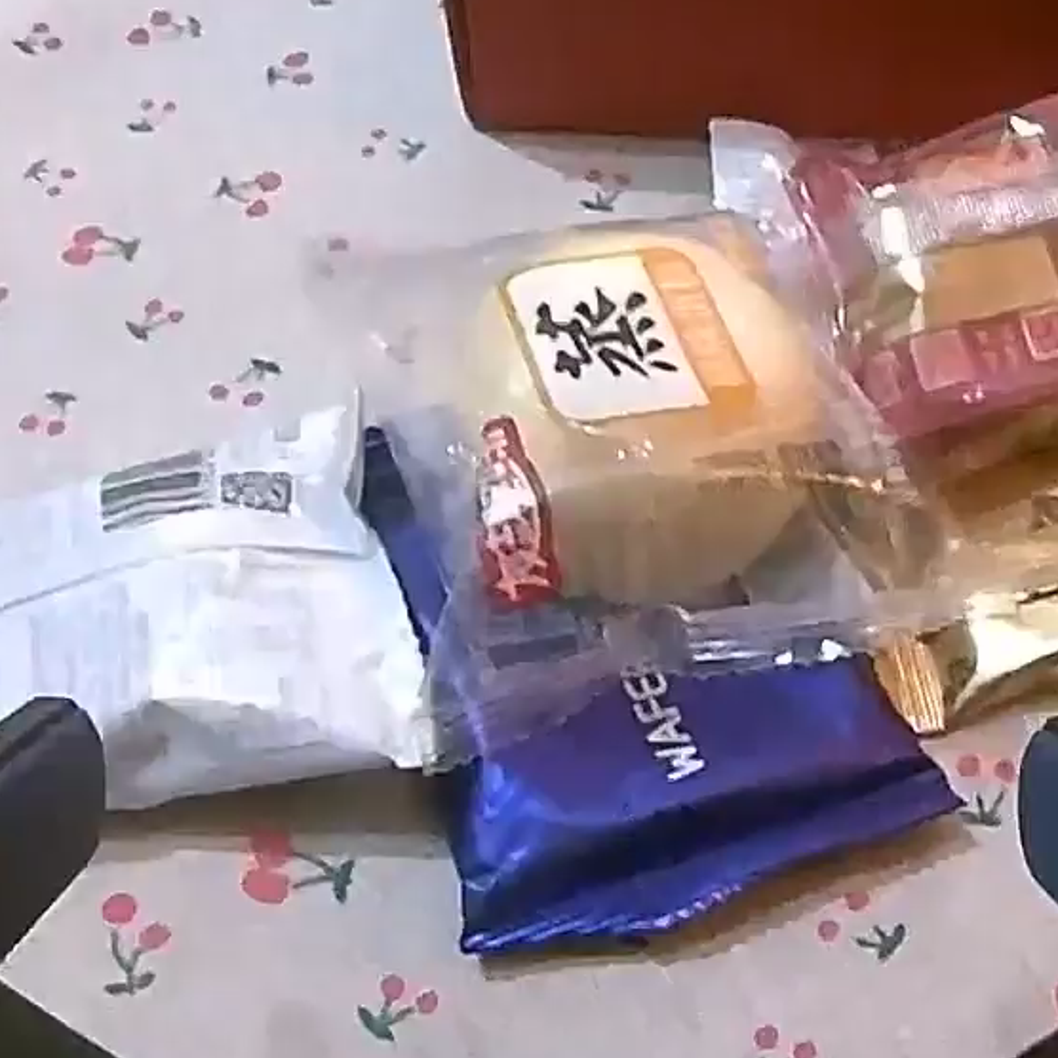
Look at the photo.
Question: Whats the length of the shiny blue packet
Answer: 0.073 m

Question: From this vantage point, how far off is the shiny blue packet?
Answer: 0.205 m

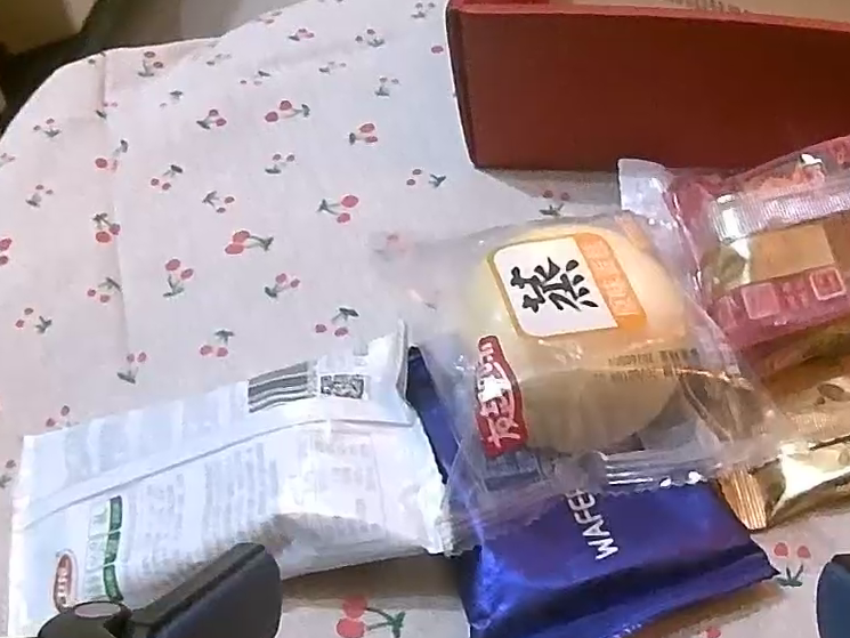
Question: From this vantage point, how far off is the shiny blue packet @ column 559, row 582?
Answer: 0.201 m

